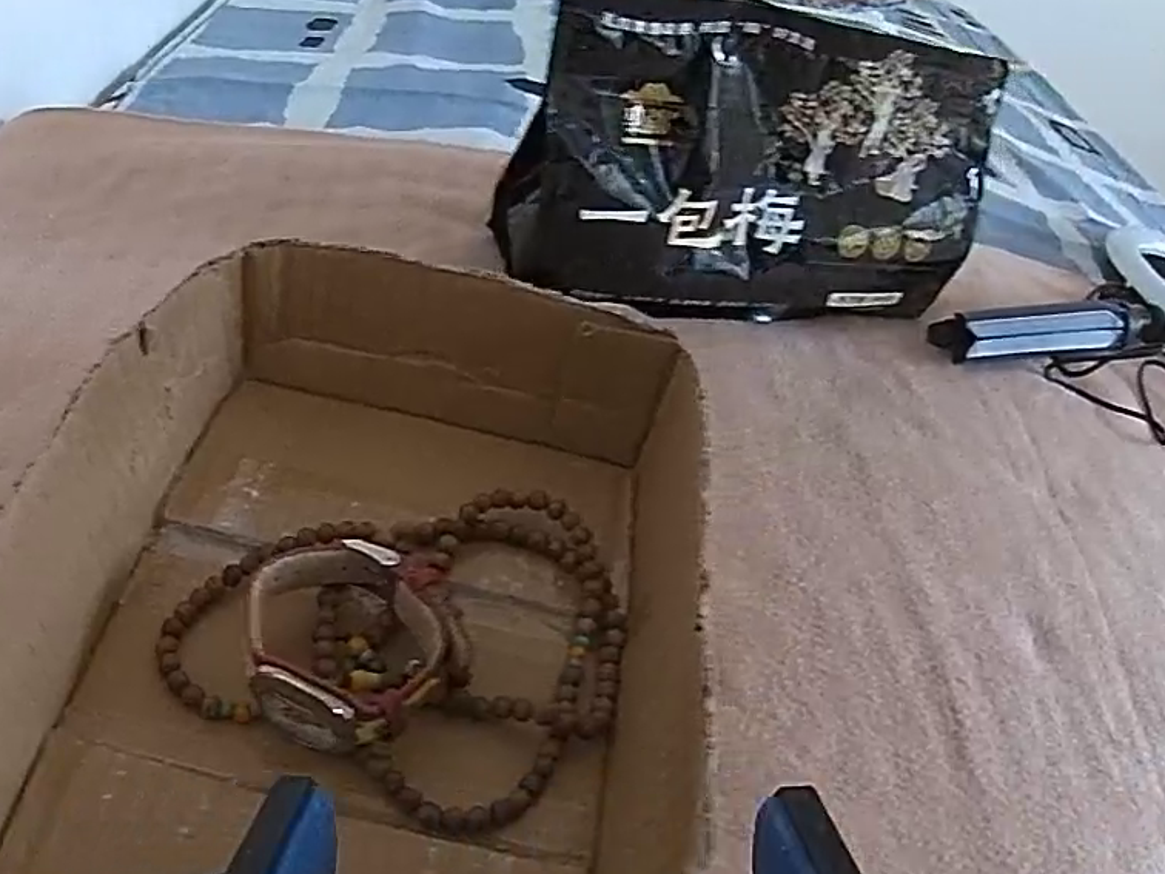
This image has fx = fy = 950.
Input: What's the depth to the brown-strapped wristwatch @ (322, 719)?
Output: Around 24.2 cm.
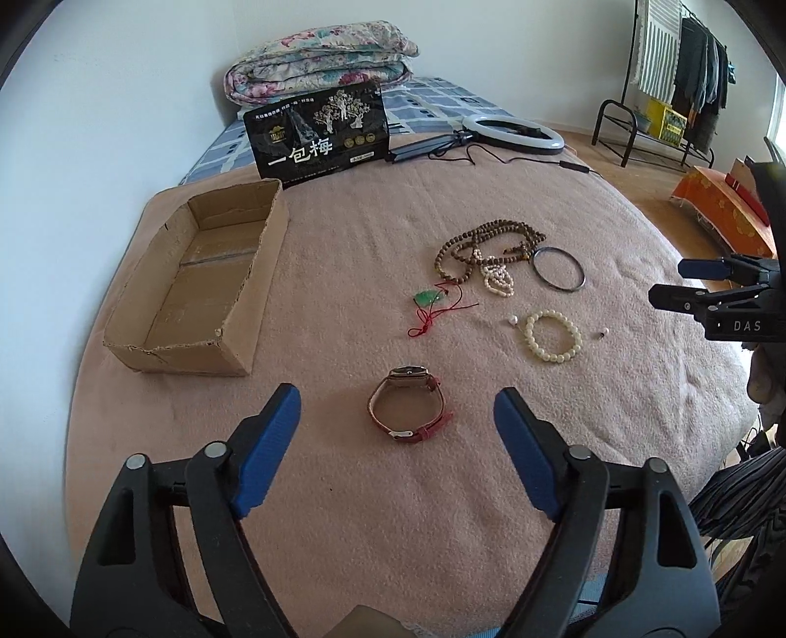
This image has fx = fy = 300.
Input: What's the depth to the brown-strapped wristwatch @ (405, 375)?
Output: Around 25.2 cm.
